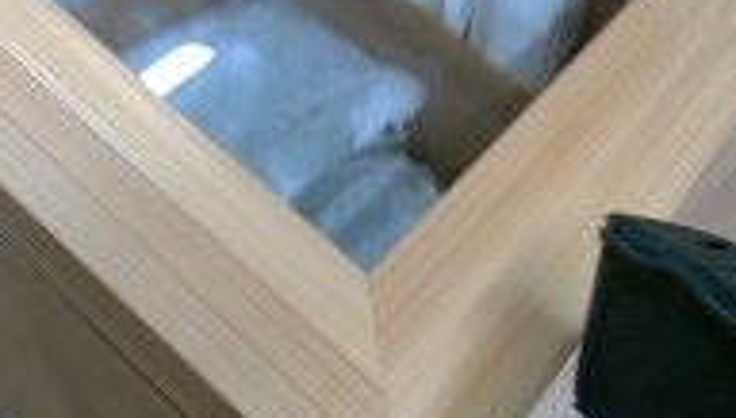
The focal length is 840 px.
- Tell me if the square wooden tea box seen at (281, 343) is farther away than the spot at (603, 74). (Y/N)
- N
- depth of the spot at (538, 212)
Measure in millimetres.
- 116mm, roughly.
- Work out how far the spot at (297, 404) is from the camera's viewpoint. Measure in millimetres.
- Approximately 89mm.
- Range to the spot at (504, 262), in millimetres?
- That's 110mm.
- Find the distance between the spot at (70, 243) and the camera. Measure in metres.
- That's 0.089m.
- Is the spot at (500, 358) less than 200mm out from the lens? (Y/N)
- Y
